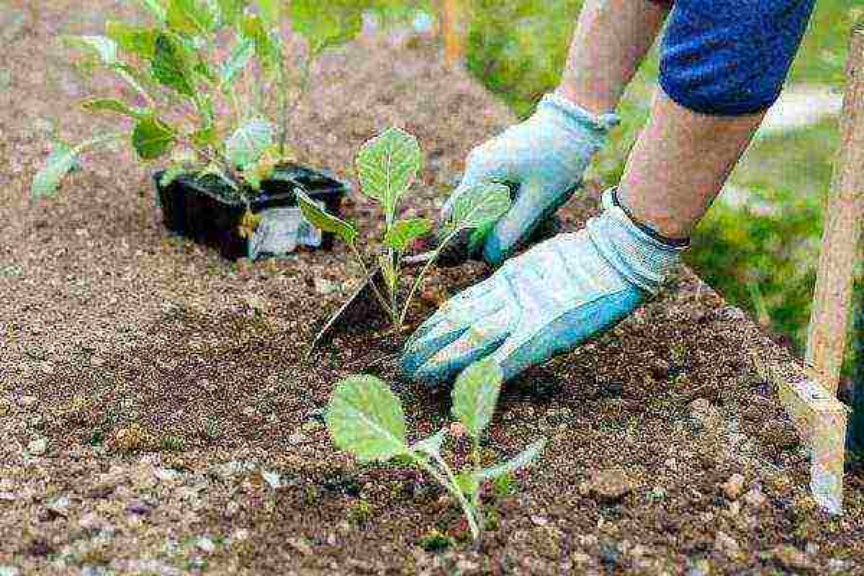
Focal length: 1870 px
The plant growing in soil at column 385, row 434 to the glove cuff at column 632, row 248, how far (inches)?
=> 9.4
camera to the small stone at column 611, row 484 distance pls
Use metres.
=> 1.173
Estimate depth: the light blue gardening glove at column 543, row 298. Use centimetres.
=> 126.0
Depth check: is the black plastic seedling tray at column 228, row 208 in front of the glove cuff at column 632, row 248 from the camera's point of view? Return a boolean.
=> False
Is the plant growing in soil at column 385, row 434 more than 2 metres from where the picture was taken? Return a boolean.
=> False
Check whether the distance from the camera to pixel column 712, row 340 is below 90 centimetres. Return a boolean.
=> False
